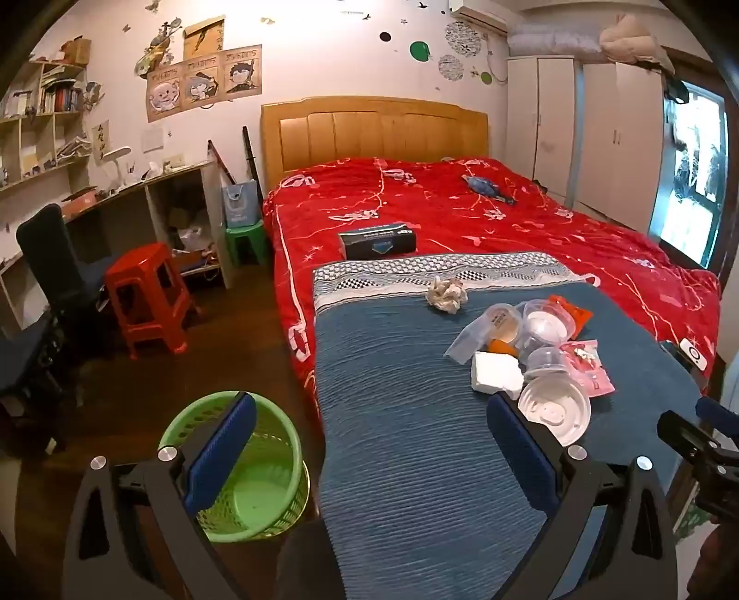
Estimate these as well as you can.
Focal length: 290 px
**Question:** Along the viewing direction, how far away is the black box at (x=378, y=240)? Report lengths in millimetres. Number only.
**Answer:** 642

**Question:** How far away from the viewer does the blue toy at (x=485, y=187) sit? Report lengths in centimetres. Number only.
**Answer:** 134

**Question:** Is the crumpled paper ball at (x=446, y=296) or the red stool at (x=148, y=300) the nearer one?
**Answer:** crumpled paper ball

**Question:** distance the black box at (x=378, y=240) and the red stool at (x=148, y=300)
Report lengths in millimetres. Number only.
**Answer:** 1035

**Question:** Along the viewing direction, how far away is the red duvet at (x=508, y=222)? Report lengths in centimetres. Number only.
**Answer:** 96

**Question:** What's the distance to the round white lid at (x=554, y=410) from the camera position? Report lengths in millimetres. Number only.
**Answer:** 272

